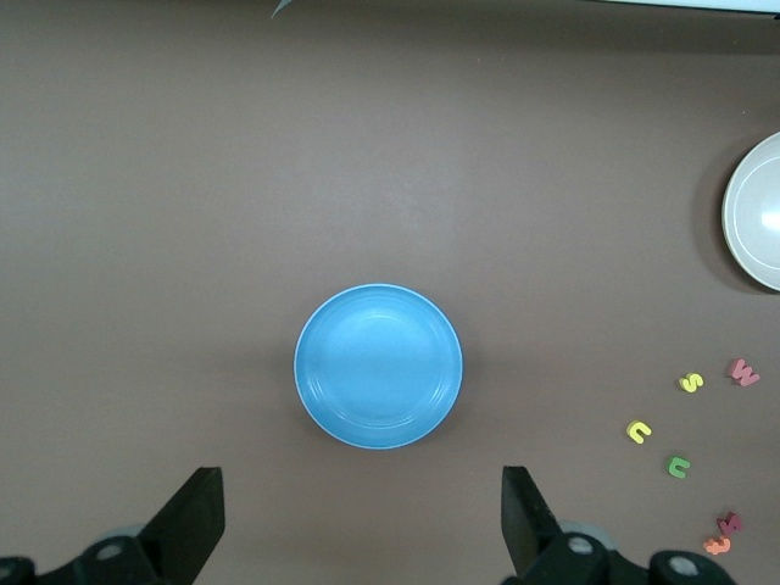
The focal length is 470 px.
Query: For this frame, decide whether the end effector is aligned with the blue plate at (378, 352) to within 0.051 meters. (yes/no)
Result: yes
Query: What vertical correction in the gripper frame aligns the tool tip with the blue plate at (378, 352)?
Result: down 0.040 meters
